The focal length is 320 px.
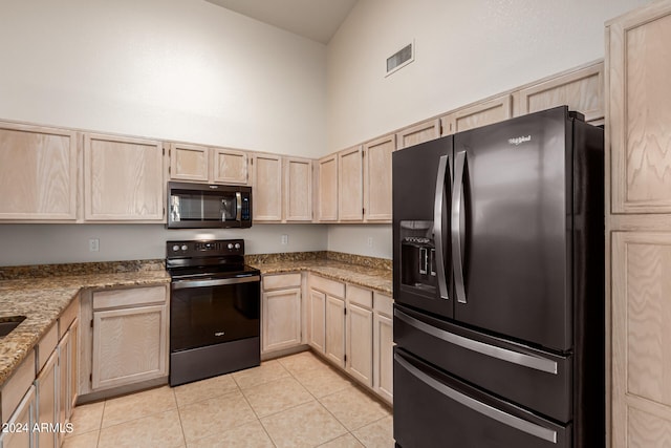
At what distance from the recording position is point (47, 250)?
115 inches

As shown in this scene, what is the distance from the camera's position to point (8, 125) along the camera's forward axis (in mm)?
2506

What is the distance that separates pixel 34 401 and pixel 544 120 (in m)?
2.47

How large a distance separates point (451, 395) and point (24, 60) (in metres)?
4.18

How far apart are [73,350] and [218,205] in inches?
64.5

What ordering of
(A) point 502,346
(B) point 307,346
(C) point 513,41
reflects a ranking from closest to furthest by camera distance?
(A) point 502,346, (C) point 513,41, (B) point 307,346

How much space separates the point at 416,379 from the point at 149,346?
229 centimetres

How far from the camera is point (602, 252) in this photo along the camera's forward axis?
134 centimetres

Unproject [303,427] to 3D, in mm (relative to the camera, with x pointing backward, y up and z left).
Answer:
(-2318, -1453, 228)

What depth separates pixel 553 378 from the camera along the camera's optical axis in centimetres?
124

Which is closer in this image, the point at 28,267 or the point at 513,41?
the point at 513,41

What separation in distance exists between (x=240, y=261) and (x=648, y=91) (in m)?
3.52

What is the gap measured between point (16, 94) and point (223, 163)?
1.77m

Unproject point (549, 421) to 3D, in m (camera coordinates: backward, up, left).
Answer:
(-1.25, -0.76, -0.83)

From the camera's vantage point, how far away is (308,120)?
4309mm

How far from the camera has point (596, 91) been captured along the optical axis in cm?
161

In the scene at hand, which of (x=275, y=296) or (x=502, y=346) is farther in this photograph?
(x=275, y=296)

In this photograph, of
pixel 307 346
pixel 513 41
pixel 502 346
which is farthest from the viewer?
pixel 307 346

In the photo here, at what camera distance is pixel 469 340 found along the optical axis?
59.1 inches

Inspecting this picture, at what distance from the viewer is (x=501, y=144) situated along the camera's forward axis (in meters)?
1.39

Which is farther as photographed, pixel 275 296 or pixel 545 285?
pixel 275 296

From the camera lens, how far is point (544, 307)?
1.25 meters

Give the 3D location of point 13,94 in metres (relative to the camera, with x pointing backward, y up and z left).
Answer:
(-2.80, 1.11, 2.78)
